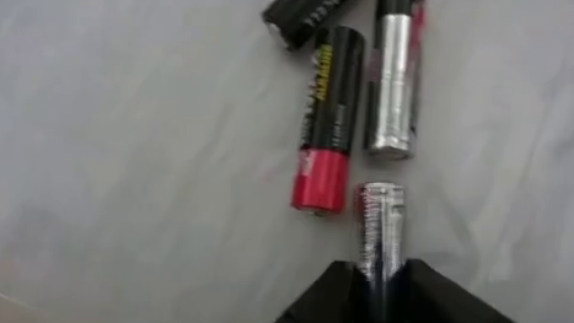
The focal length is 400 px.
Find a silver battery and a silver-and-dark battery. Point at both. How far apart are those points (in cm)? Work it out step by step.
Silver battery: at (381, 194), depth ≈ 8.9 cm
Silver-and-dark battery: at (396, 64), depth ≈ 9.4 cm
Offset across the image ≈ 3.1 cm
Depth offset = 9.4 - 8.9 = 0.5 cm
Distance = √(offset across the image² + depth offset²) = √(3.1² + 0.5²) = 3.1 cm
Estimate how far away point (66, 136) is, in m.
0.105
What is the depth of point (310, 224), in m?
0.102
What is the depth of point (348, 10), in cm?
10.5
